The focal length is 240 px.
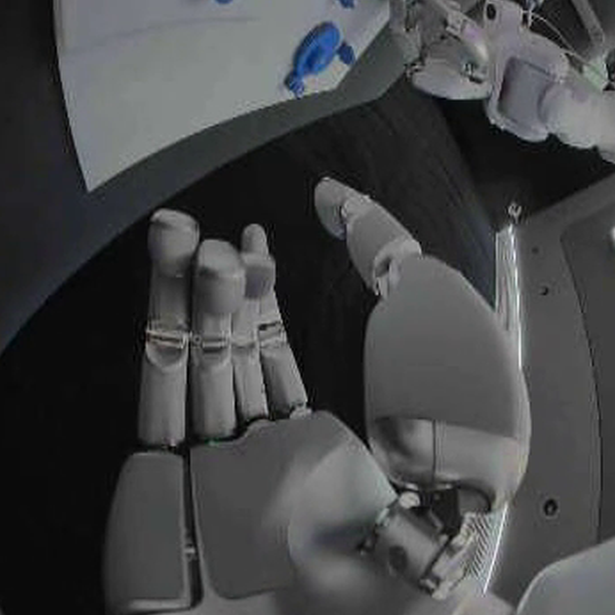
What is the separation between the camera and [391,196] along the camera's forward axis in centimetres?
107.1

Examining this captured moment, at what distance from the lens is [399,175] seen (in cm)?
115.0

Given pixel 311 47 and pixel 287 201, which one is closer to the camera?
pixel 311 47

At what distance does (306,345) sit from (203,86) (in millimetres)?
571

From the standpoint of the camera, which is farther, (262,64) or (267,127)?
(267,127)

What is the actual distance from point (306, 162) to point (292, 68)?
613mm

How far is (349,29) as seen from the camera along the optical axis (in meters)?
0.205

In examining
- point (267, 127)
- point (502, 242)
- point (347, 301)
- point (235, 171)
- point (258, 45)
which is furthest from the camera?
point (502, 242)

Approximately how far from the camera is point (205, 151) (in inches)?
9.70

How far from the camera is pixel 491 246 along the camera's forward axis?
2118 millimetres

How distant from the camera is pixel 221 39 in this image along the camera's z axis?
11.9 centimetres

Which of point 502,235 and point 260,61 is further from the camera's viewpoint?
point 502,235

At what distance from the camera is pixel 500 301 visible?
183.4 centimetres

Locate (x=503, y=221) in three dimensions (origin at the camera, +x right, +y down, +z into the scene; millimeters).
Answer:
(2416, -787, 2253)

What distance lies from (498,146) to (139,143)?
10.332ft

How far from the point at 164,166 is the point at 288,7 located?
0.171 meters

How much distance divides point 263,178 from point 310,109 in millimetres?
339

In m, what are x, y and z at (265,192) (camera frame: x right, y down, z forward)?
(-0.127, -0.275, 0.677)

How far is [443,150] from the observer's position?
5.644 ft

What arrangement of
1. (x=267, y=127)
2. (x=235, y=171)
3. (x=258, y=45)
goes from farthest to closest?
(x=235, y=171)
(x=267, y=127)
(x=258, y=45)

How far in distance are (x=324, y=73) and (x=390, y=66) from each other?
32.4 centimetres

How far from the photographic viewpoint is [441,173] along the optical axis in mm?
1564

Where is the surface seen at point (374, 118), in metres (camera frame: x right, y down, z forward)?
(0.369, -0.830, 1.115)
